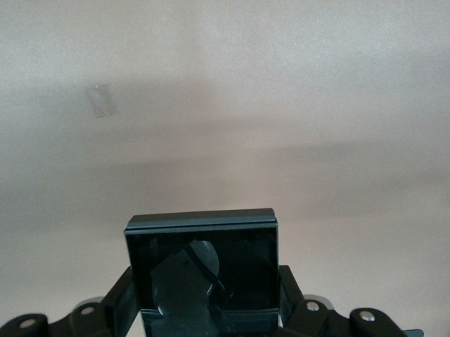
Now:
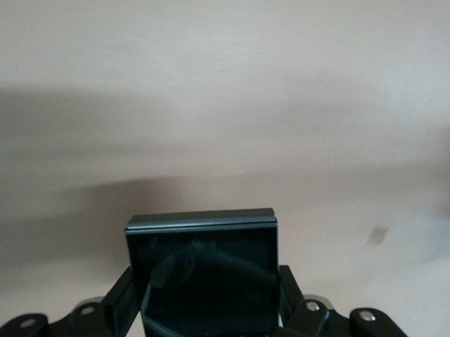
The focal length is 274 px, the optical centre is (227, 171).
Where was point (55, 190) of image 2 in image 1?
[414, 159]
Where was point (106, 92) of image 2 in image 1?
out of view
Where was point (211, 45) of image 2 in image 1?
out of view
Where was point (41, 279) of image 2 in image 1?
[391, 218]
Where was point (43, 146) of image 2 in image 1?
[415, 130]
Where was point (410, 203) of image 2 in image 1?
out of view
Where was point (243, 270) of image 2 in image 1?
moved
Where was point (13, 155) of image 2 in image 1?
[398, 137]
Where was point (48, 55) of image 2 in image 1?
[435, 70]
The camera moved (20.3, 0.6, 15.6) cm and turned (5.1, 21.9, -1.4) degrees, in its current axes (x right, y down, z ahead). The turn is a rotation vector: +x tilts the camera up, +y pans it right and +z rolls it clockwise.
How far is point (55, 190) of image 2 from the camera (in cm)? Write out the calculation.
Same point in image 1: (414, 159)
Lens distortion: small
Without the rotation = (414, 159) rotated by (-5.1, -21.9, 1.4) degrees = (287, 186)
Shift in x = 287 - 55 = 232 px
Pixels from centre = 287 - 227 = 60 px
Depth = (focal length * move right - pixels from centre * move ahead) / shift = (274 * 20.3 - 60 * 15.6) / 232 = (5562.2 - 936) / 232 = 4626.2 / 232 = 19.9 cm
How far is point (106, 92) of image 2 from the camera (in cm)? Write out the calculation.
Same point in image 1: out of view, so can't triangulate
Estimated depth ~ 18.9 cm
